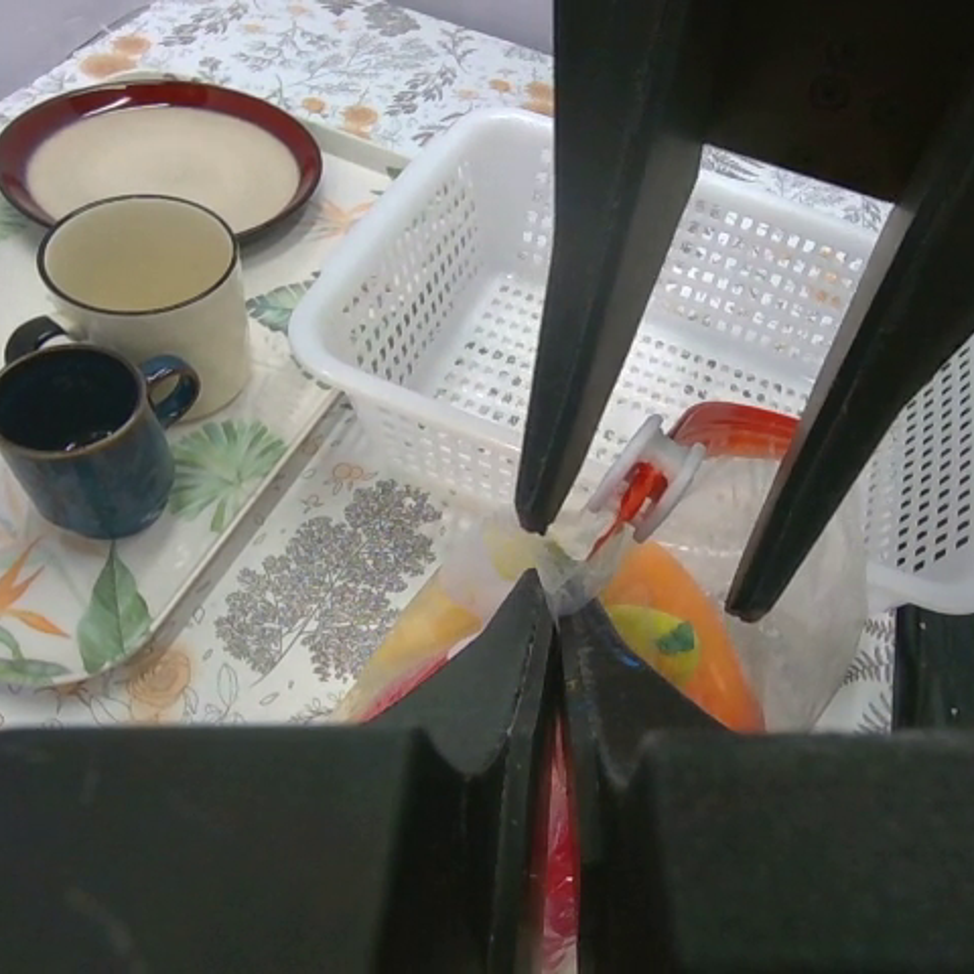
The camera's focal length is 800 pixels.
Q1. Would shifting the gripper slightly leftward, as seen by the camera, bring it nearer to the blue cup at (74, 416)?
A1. yes

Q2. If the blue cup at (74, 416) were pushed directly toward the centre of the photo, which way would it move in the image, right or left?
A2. right

